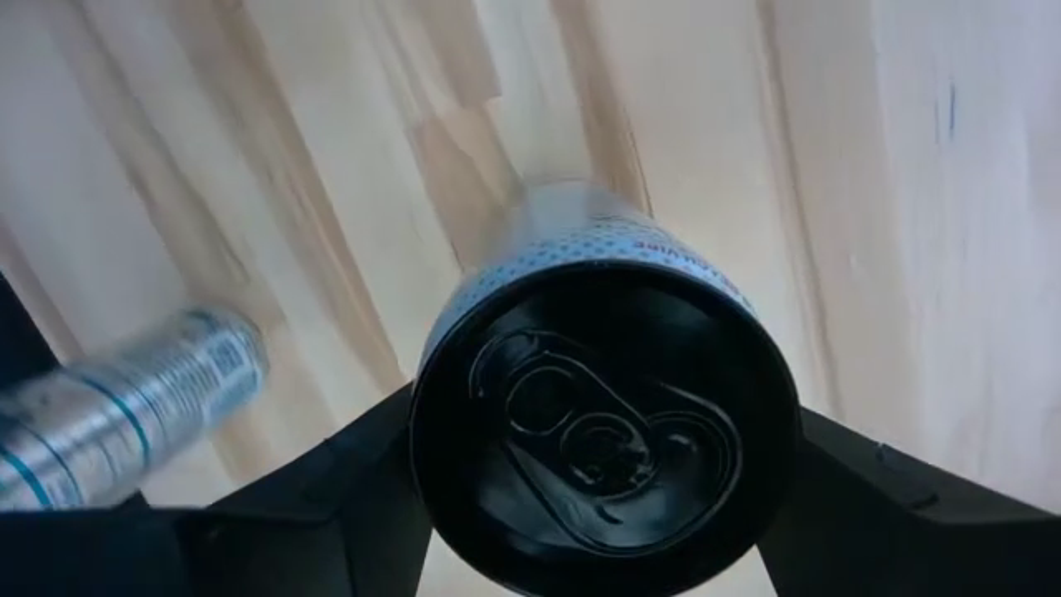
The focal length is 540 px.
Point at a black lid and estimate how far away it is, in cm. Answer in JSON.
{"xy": [605, 408], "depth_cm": 8.1}
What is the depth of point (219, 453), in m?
0.300
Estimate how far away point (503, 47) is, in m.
0.204
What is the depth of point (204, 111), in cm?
23.3
